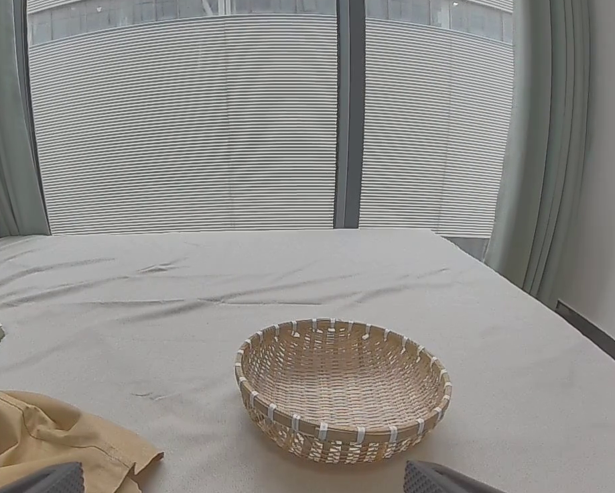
depth at the spot at [267, 198]: 5ft.
the spot at [258, 477] depth estimate: 1ft.
sensor-to-spot at [421, 168] distance: 5ft.
